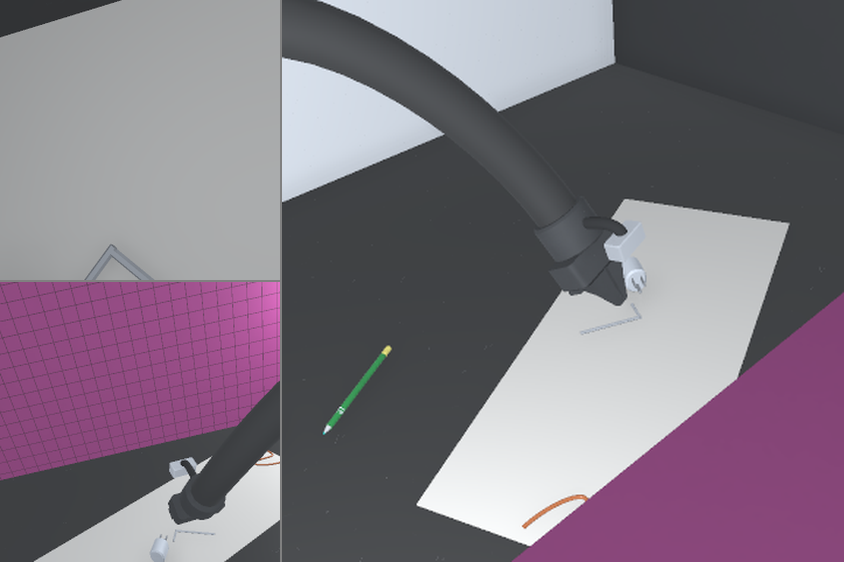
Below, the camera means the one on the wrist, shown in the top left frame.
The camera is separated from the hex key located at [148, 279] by 12 cm.
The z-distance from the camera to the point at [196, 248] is 12 cm.
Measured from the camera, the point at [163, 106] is 15 cm away.
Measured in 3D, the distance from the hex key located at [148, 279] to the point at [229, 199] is 5 cm.
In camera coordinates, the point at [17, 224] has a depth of 14 cm.
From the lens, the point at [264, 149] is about 13 cm away.
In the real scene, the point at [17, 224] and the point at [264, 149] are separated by 13 cm, point to point.
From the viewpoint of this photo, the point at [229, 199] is 13 cm away.
